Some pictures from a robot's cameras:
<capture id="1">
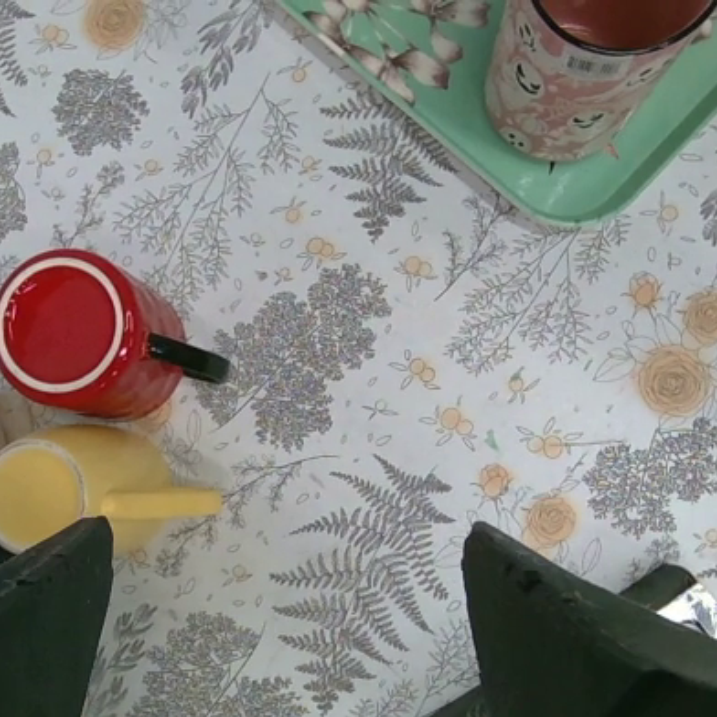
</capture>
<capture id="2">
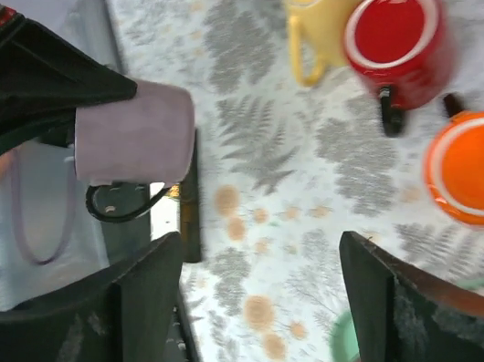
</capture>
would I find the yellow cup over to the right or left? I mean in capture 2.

right

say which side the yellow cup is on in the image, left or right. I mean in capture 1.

left

